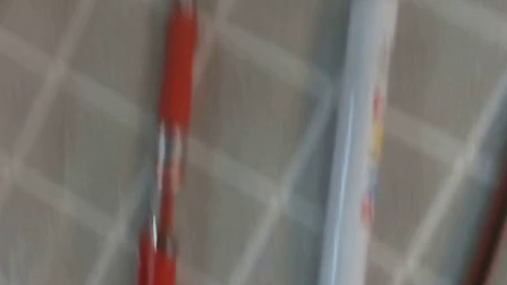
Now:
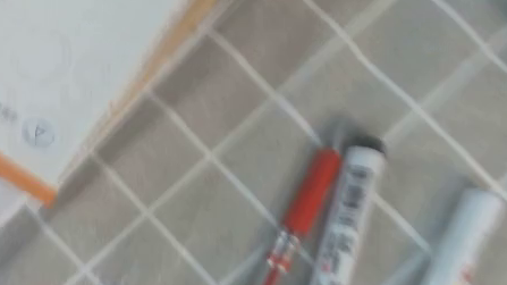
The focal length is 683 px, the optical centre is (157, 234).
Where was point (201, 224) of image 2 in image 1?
[72, 163]
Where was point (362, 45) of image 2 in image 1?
out of view
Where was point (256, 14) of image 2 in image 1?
out of view
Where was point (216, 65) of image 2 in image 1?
out of view
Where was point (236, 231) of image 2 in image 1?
[113, 156]
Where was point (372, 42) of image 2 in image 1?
out of view
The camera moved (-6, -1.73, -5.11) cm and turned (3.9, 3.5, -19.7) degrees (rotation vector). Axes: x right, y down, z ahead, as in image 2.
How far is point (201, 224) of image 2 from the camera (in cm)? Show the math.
In image 1: (72, 163)
Lens distortion: small
With the camera's turn undone = (72, 163) rotated by (-3.9, -3.5, 19.7) degrees = (52, 177)
Disparity in x = 52 - 201 = -149 px
Pixels from centre = 52 - 157 = -105 px
Depth = (focal length * move right - pixels from centre * move ahead) / disparity = (683 * (-6) - (-105) * (-5.11)) / (-149) = (-4098 - 536.55) / (-149) = -4634.55 / (-149) = 31.1 cm
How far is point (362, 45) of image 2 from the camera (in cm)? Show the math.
In image 1: out of view, so can't triangulate
Estimated depth ~ 31.0 cm
